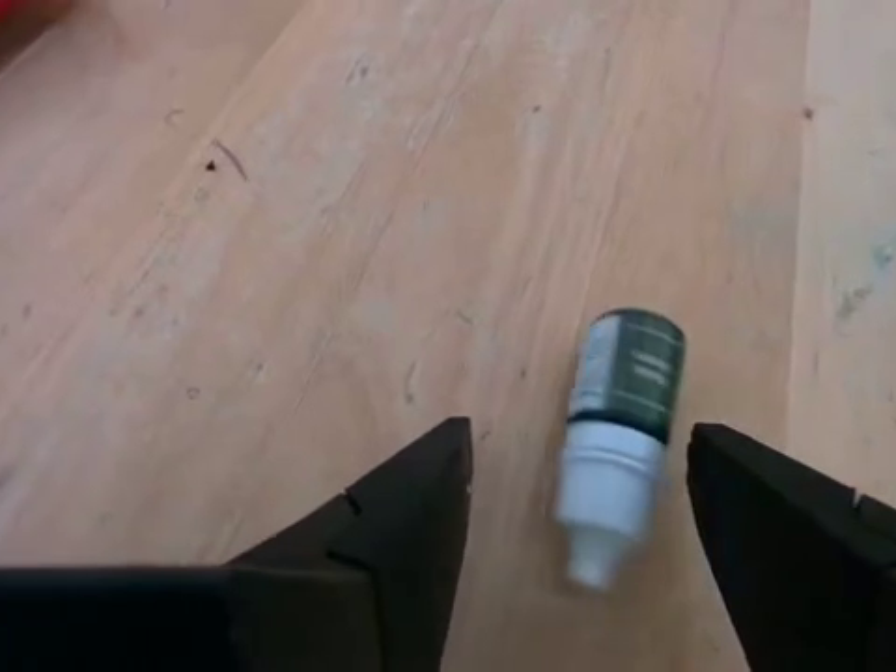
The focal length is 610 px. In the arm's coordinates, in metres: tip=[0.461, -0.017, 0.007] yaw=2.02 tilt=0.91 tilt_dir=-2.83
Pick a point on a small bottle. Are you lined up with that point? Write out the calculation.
Small bottle: at (615, 443)
Spot straight below the gripper: (576, 442)
Error right in the picture ≈ 0.003 m
Error up in the picture ≈ -0.005 m
Picture right, in the arm's axes = (cos(yaw), sin(yaw)) = (cos(2.02), sin(2.02)) = (-0.434, 0.901)
Picture up, in the arm's axes = (-sin(yaw), cos(yaw)) = (-0.901, -0.434)
Move = error right × picture right + error up × picture up = 0.003 × (-0.434, 0.901) + (-0.005) × (-0.901, -0.434) = (0.003, 0.005) m
New position = tip + move = (0.461, -0.017) + (0.003, 0.005) = (0.464, -0.012) m
Distance to move = √(0.003² + 0.005²) = 0.006 m
Lined up (within 0.02 m)? 0.006 < 0.02, so yes
